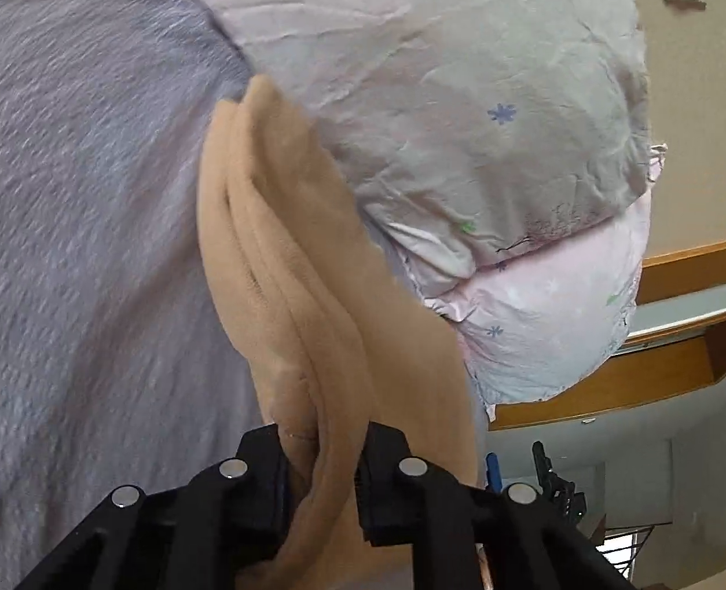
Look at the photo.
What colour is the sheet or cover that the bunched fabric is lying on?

Greyish blue

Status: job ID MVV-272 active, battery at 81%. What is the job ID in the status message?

The job ID is MVV-272.

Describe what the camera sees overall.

A black gripper is over a bed or similar soft surface, with a piece of bunched fabric between its jaws. Pillows with a light floral print lie beside the fabric. A room with wooden trim and a bright window is visible in the background, and the view is tilted.

Along the viewing direction, how far away is the bunched tan fleece garment at (280, 281)?

Roughly 10.8cm

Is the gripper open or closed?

The gripper is partly open, with its jaws on either side of a fold of fabric.

